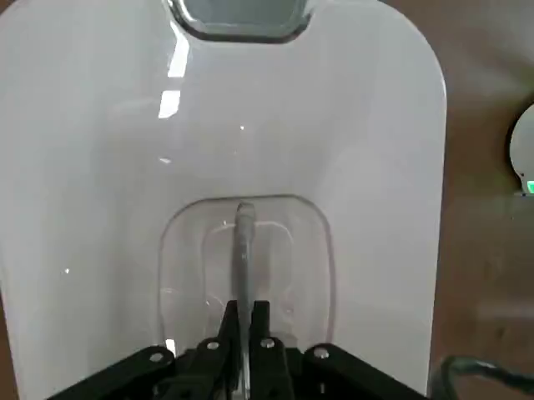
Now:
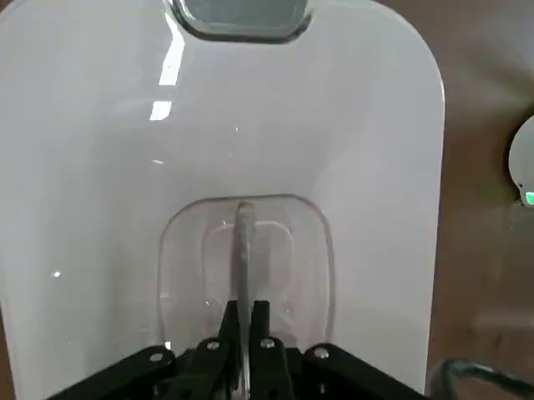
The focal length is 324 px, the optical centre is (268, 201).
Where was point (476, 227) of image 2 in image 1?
[478, 218]
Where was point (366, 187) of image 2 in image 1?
[369, 158]
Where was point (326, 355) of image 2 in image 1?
on the gripper
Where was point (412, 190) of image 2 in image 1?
[415, 161]
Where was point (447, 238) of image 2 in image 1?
[449, 229]
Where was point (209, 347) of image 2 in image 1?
on the gripper
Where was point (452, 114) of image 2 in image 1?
[453, 104]
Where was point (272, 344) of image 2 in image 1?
on the gripper
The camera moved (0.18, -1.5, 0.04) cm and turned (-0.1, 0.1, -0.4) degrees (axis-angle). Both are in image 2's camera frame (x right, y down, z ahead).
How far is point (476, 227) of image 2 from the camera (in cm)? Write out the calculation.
Same point in image 1: (478, 218)
Lens distortion: small
Without the rotation = (478, 218) rotated by (0.1, -0.1, 0.4) degrees = (477, 219)
Parallax in y = 219 − 227 = -8 px, too small to triangulate
Estimated depth ≈ 56.1 cm
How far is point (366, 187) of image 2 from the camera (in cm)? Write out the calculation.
Same point in image 1: (369, 158)
Lens distortion: small
Without the rotation = (369, 158) rotated by (0.1, -0.1, 0.4) degrees = (369, 158)
Parallax in y = 158 − 187 = -29 px
Pixels from centre = 158 − 201 = -43 px
Depth = (focal length × move down − pixels from centre × move ahead) ÷ parallax = (324 × (-1.5) − (-43) × 0.04) ÷ (-29) = (-486 − (-1.72)) ÷ (-29) = -484.28 ÷ (-29) = 16.7 cm
